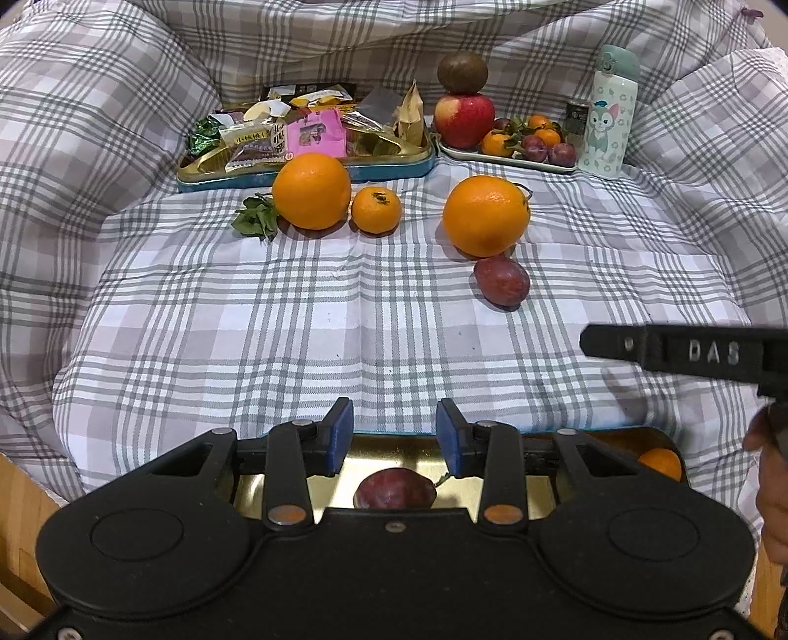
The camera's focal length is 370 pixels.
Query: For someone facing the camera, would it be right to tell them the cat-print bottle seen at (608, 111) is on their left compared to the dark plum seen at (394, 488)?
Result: yes
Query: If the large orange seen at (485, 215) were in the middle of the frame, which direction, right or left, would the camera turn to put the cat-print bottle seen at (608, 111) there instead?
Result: right
